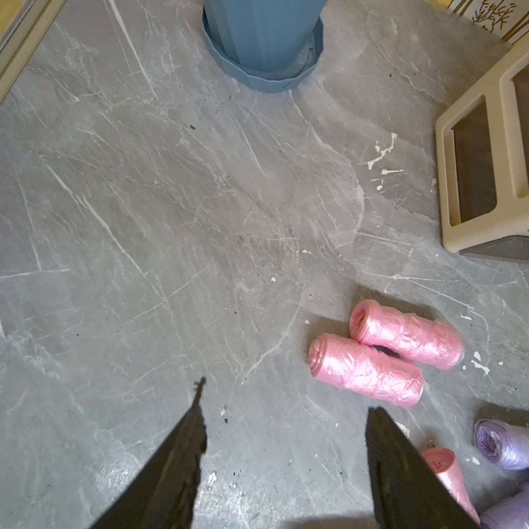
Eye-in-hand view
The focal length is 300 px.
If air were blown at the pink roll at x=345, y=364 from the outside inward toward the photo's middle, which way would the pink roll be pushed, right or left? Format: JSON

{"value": "left"}

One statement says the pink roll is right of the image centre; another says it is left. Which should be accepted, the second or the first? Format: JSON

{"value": "the first"}

